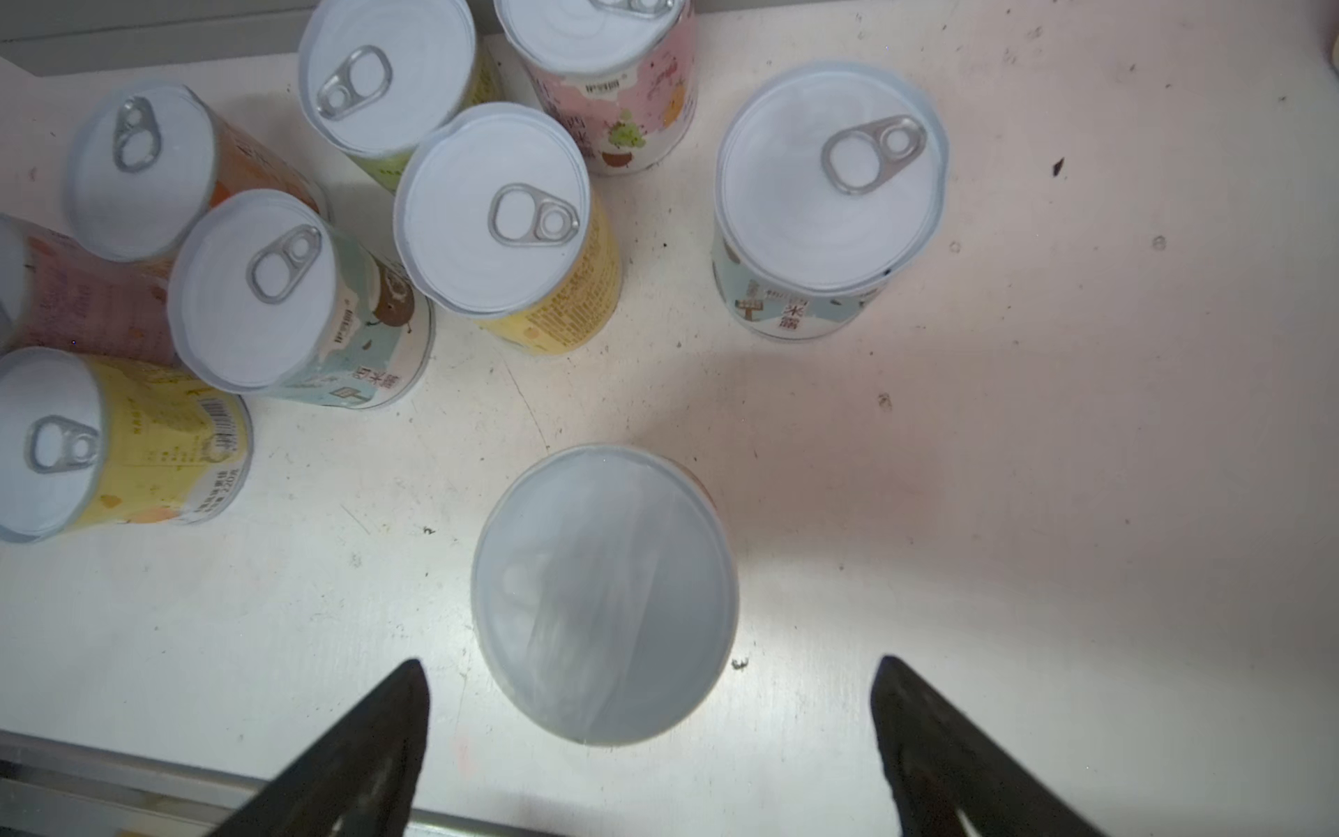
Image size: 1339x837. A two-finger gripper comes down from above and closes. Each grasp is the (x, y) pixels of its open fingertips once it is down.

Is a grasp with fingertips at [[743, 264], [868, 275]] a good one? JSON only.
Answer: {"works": false, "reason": "too_narrow"}

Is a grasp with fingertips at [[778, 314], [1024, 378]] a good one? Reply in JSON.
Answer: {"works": false, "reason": "finger_hits_object"}

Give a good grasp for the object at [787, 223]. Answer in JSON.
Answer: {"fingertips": [[702, 181], [924, 264]]}

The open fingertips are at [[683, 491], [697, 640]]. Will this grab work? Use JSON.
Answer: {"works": false, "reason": "too_narrow"}

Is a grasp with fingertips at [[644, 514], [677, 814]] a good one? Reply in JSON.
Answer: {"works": false, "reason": "finger_hits_object"}

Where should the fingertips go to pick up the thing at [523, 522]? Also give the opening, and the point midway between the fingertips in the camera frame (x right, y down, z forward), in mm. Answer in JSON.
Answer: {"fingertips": [[525, 459], [762, 599]], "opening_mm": 89, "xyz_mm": [-1, 34, 156]}

